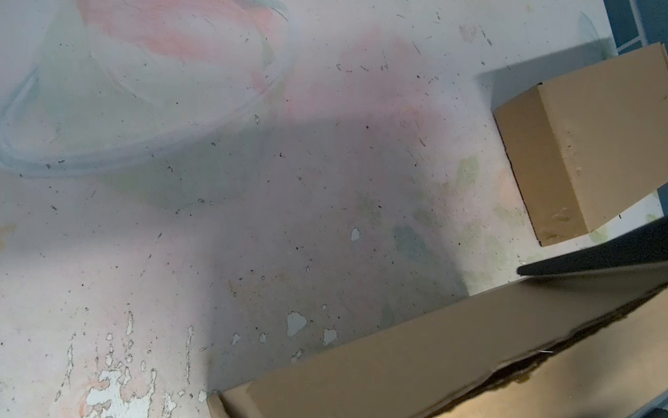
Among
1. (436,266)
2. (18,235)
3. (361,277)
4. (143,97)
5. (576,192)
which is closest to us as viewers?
(18,235)

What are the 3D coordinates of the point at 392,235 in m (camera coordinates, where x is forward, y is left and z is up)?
(0.349, -0.057, -0.029)

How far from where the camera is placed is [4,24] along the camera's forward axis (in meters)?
0.222

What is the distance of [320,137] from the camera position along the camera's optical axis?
33.2 cm

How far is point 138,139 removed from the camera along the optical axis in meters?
0.249

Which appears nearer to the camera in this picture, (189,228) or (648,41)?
(189,228)

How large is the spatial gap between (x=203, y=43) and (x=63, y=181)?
162 mm

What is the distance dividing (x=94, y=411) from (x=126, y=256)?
10.8cm

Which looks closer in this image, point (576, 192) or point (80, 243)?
point (80, 243)

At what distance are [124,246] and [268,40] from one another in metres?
0.224

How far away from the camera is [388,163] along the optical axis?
14.43 inches

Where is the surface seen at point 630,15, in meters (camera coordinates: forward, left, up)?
(0.684, -0.471, 0.285)

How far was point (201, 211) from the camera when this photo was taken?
0.852 feet

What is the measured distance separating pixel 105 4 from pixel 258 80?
0.134 meters

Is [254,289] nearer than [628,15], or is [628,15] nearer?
[254,289]

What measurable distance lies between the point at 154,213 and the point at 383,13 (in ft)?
1.062

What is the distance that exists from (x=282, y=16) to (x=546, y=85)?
0.959ft

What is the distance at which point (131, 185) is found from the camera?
23.8cm

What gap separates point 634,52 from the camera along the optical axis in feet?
1.711

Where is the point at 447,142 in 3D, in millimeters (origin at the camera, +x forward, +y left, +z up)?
(413, -123, 66)

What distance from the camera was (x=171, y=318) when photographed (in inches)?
9.04

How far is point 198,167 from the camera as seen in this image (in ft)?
0.877

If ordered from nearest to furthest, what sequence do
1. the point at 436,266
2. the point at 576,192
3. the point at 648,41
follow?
1. the point at 436,266
2. the point at 576,192
3. the point at 648,41
